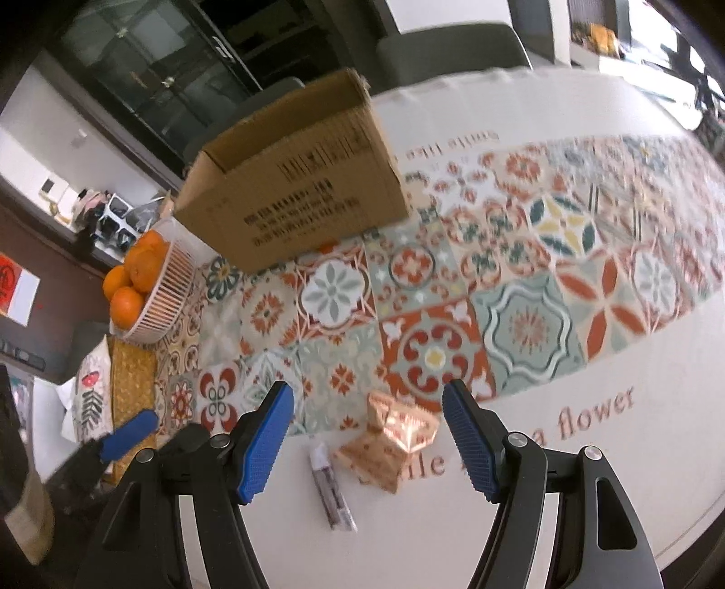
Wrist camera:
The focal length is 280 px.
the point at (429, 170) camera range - 32.7 centimeters.
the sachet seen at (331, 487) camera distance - 21.8 centimeters.
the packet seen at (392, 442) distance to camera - 19.8 centimeters.
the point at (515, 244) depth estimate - 25.3 centimeters.
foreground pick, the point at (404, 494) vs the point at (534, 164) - The point at (404, 494).
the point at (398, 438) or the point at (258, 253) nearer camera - The point at (398, 438).
